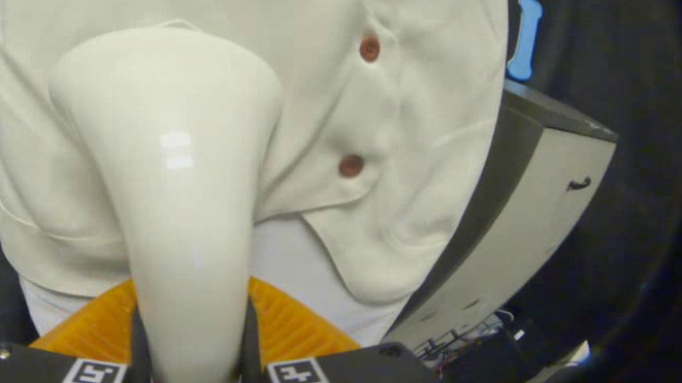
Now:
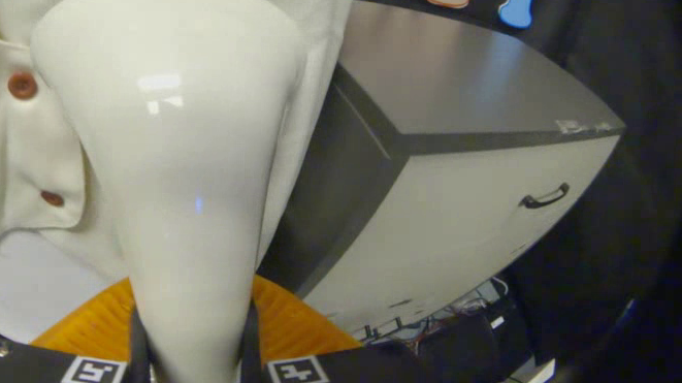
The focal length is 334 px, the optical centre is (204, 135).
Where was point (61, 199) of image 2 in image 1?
[361, 167]
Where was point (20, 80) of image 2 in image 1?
[364, 38]
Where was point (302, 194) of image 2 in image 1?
hidden
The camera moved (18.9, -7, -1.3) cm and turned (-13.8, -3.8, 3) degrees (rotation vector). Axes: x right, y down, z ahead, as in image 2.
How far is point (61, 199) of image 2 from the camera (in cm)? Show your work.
Same point in image 1: (361, 167)
Lens distortion: too large to triangulate
Depth by eye ≈ 18.4 cm
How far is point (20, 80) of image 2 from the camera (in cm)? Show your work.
Same point in image 1: (364, 38)
Lens distortion: too large to triangulate
Depth by eye ≈ 14.9 cm
